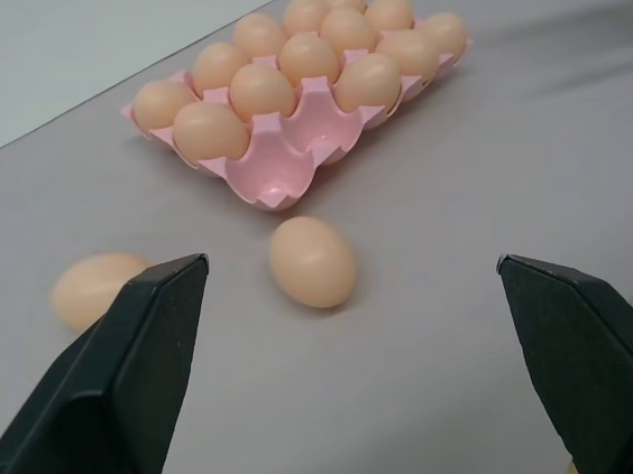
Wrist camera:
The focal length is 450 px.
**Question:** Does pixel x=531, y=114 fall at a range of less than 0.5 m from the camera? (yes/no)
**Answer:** Yes

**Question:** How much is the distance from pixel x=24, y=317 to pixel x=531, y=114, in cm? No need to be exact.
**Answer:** The distance is about 33 cm.

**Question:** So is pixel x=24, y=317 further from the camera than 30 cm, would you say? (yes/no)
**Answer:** No

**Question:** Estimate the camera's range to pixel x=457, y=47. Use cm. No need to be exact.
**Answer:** It's about 32 cm away.

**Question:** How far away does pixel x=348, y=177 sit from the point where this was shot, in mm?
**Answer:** That's 275 mm.

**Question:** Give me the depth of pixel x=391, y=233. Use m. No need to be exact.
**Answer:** About 0.24 m from the camera.

